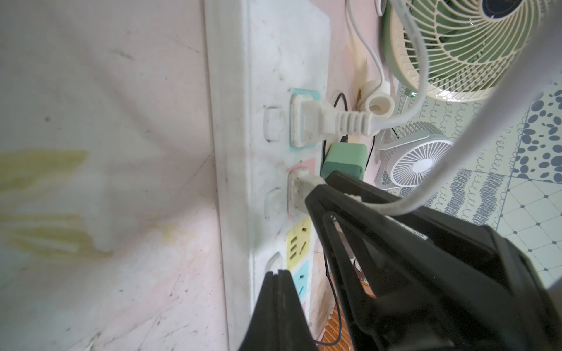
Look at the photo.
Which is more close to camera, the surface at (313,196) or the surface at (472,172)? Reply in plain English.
The surface at (313,196) is closest.
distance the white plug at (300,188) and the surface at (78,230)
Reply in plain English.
Estimated: 9.5 cm.
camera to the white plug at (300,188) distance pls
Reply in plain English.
Roughly 11.4 cm.
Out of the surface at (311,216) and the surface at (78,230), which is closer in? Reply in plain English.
Going with the surface at (78,230).
